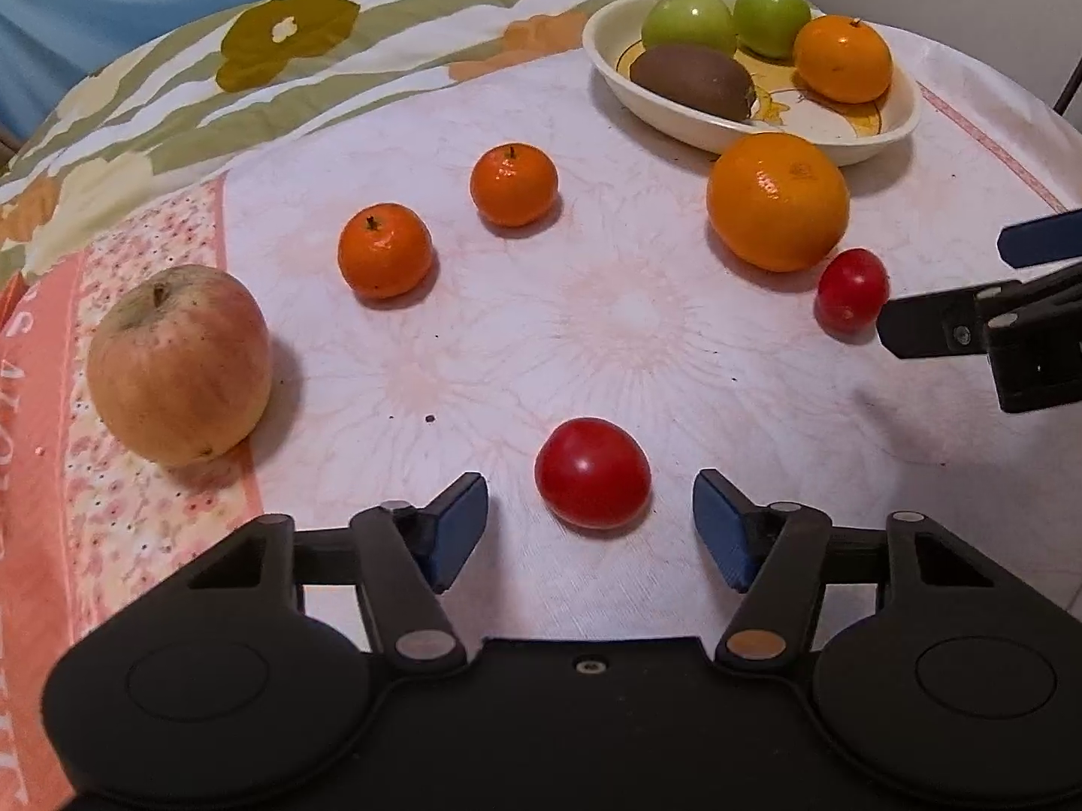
direction to move the cream ceramic plate at x=841, y=142 to reach the apple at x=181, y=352, left or right: left
Moving the round red tomato at x=590, y=471 over to the apple requires a horizontal shift in the frame to the left.
For the kiwi to get to the apple, it must be dragged across the image to the left.
Vertical direction in the photo, the cream ceramic plate at x=841, y=142 to the round red tomato at x=590, y=471: down.
With the round red tomato at x=590, y=471 as reference, camera depth of the kiwi: farther.
Vertical direction in the photo, the cream ceramic plate at x=841, y=142 to the apple: down.
The vertical direction in the picture that takes the round red tomato at x=590, y=471 to the kiwi is up.
